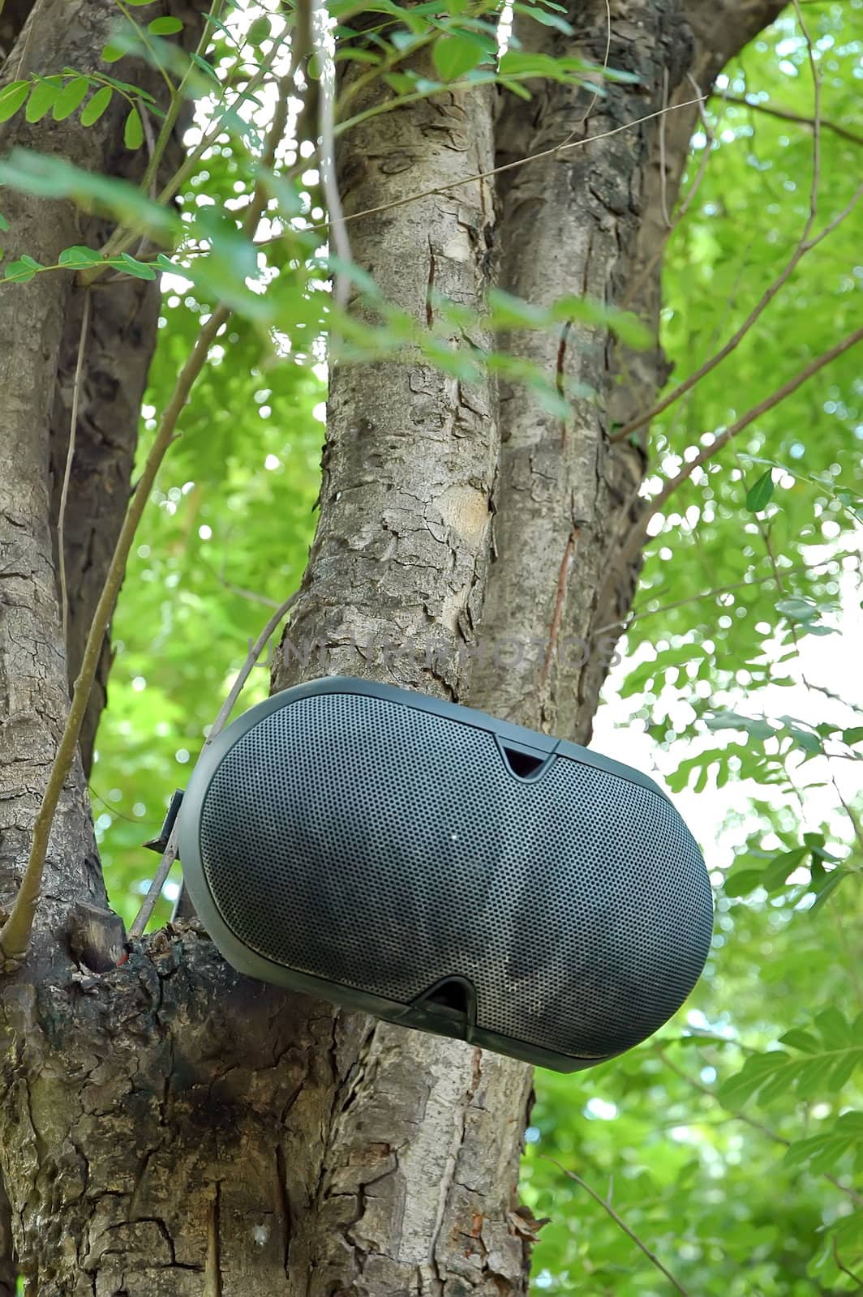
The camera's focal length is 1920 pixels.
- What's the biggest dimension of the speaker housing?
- 28.0 centimetres
